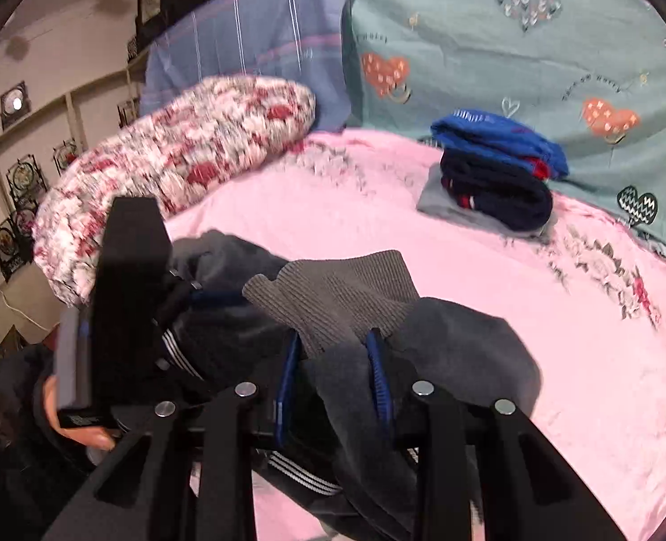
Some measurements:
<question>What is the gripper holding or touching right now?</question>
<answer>A dark gray garment</answer>
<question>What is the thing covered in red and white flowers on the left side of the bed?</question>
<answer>It is a pillow with a floral print.</answer>
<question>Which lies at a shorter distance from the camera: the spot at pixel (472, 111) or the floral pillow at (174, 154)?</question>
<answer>spot at pixel (472, 111)</answer>
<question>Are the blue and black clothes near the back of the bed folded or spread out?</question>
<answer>They are folded and stacked in a small pile.</answer>
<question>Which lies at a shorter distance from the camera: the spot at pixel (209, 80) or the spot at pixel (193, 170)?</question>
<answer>spot at pixel (193, 170)</answer>
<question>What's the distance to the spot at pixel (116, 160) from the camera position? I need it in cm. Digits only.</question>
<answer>48.2</answer>
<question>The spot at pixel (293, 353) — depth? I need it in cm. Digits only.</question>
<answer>9.7</answer>
